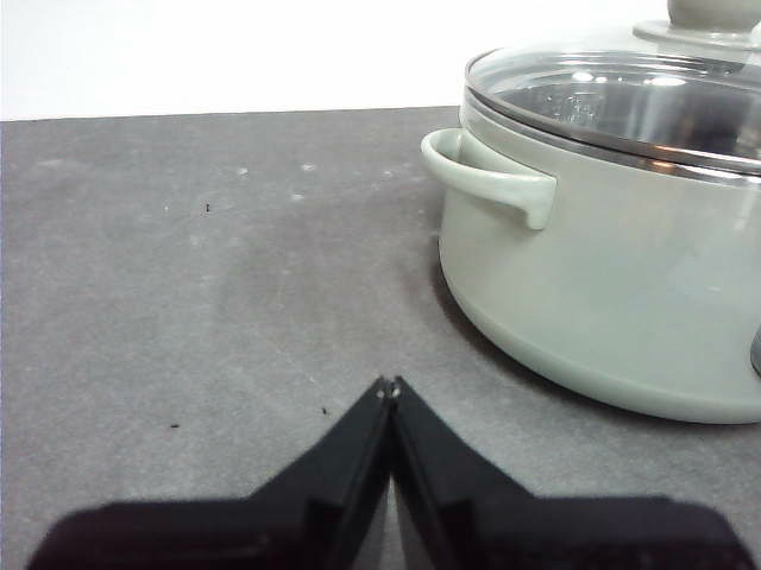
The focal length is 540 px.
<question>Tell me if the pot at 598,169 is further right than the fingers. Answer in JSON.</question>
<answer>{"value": true}</answer>
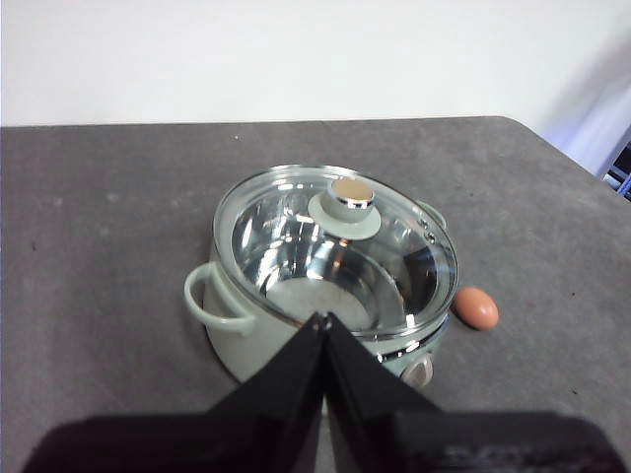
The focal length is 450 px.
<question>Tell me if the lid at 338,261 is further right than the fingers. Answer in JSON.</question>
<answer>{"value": true}</answer>
